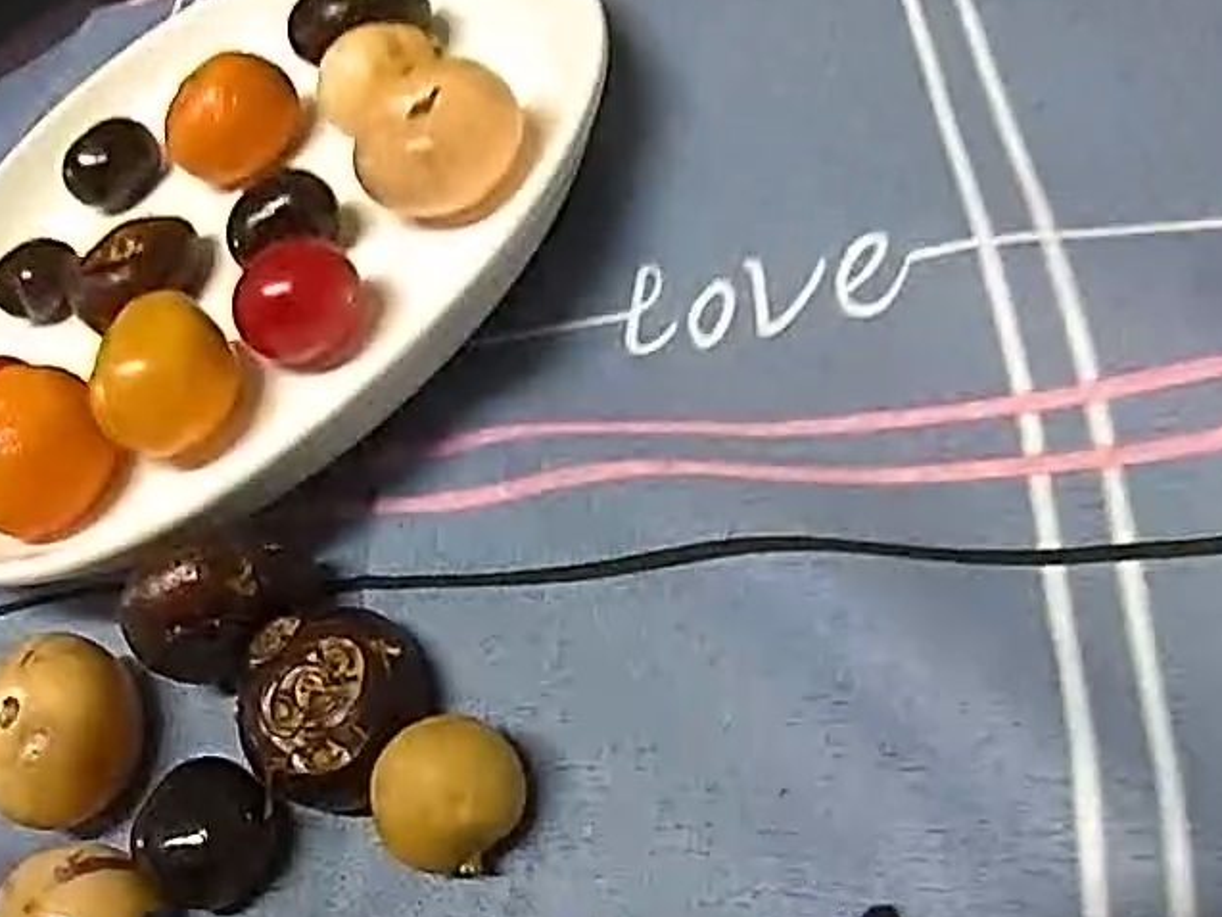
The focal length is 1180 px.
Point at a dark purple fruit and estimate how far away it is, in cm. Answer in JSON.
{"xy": [206, 845], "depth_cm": 22.4}
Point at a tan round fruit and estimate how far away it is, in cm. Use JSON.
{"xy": [56, 722], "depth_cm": 24.5}
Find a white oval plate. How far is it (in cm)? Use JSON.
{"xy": [515, 4], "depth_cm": 30.8}
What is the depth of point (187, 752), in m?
0.26
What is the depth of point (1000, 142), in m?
0.23
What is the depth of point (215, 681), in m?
0.26
